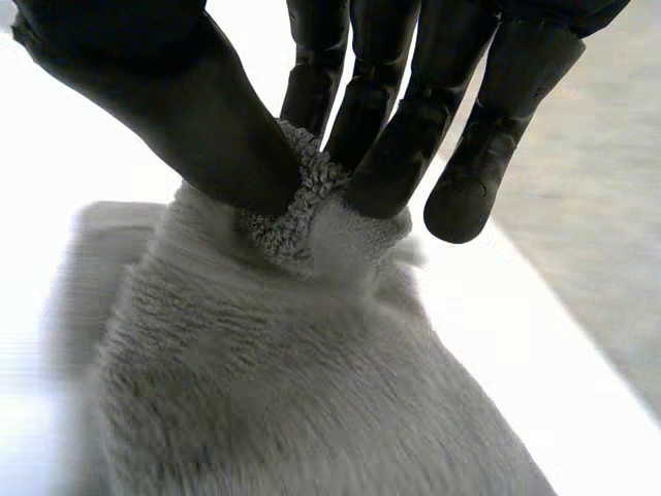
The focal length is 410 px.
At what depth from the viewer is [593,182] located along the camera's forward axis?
1.976 ft

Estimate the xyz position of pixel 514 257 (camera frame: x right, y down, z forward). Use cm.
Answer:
(28.7, 2.0, 61.9)

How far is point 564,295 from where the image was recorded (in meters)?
0.60

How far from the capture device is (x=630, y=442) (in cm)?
41.5

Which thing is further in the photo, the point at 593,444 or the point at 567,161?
the point at 567,161

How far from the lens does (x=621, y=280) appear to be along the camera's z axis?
1.824ft

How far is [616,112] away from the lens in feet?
1.96

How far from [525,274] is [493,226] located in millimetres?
131

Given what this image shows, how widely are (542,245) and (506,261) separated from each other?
104 millimetres

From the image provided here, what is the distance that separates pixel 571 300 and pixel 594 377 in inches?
5.91

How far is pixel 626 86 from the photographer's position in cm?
59.1

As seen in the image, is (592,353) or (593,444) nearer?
(593,444)

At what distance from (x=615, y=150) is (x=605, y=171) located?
1.25 inches

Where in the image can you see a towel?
[311, 393]

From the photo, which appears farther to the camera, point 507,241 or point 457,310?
point 507,241

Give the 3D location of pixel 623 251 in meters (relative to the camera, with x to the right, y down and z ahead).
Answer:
(0.412, 0.010, 0.560)

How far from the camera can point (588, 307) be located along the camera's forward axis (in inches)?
22.84

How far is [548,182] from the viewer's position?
651 millimetres
